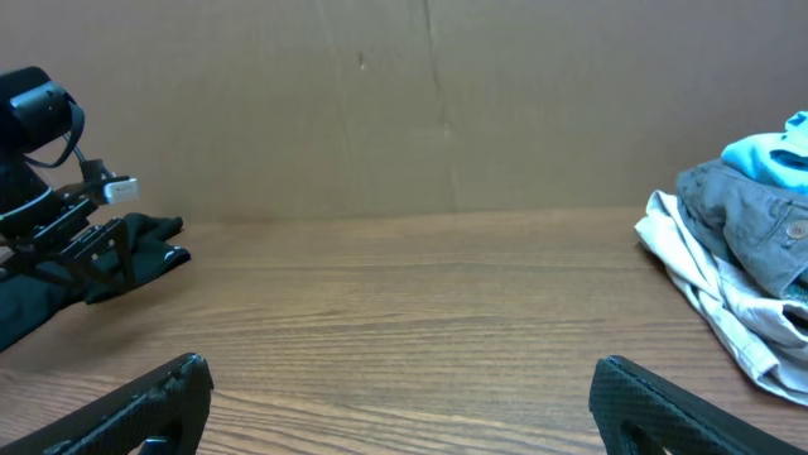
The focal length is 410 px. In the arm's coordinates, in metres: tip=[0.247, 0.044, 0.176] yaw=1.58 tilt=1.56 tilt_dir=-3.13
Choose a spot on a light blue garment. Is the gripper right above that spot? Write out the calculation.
Light blue garment: at (766, 156)
Going straight down, the gripper lands: below the image
Error right in the image ≈ 0.312 m
Error up in the image ≈ 0.277 m
Image right, in the arm's axes = (cos(yaw), sin(yaw)) = (cos(1.58), sin(1.58)) = (-0.009, 1.000)
Image up, in the arm's axes = (-sin(yaw), cos(yaw)) = (-1.000, -0.009)
Move = error right · image right + error up · image up = 0.312 · (-0.009, 1.000) + 0.277 · (-1.000, -0.009) = (-0.280, 0.310) m
Target = tip + move = (0.247, 0.044) + (-0.280, 0.310) = (-0.033, 0.354) m
Length of the move = √((-0.280)² + 0.310²) = 0.418 m
Lined up (within 0.02 m)? 0.418 ≥ 0.02, so no
